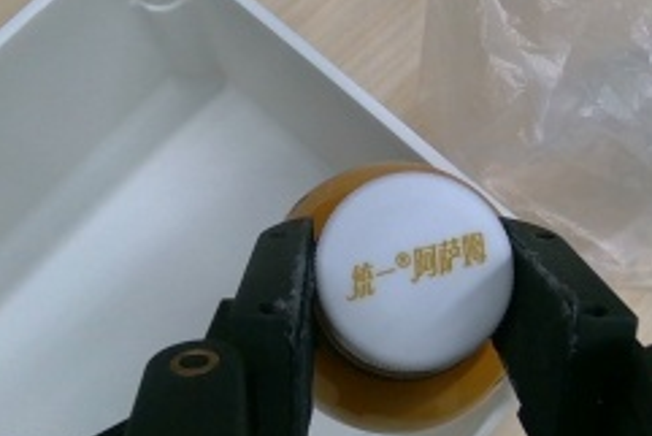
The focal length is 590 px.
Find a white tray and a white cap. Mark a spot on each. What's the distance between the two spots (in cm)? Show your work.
White tray: at (17, 250), depth ≈ 25.3 cm
White cap: at (412, 261), depth ≈ 9.2 cm
Gap across the image ≈ 15.5 cm
Depth gap = 25.3 − 9.2 = 16.1 cm
Total distance = √(gap across the image² + depth gap²) = √(15.5² + 16.1²) = 22.3 cm
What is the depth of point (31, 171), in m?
0.238
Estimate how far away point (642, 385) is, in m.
0.068
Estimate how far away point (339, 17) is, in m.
0.277
